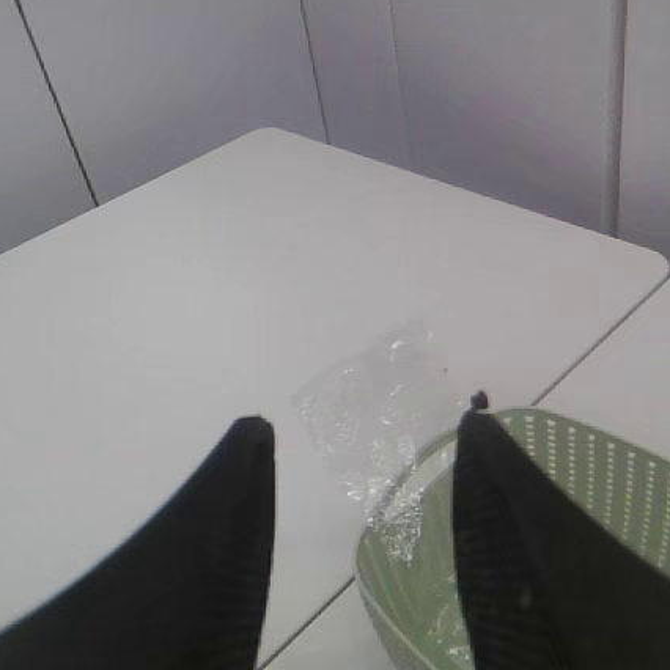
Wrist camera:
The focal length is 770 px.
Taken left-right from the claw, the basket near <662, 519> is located six inches right.
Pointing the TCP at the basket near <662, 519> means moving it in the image down.
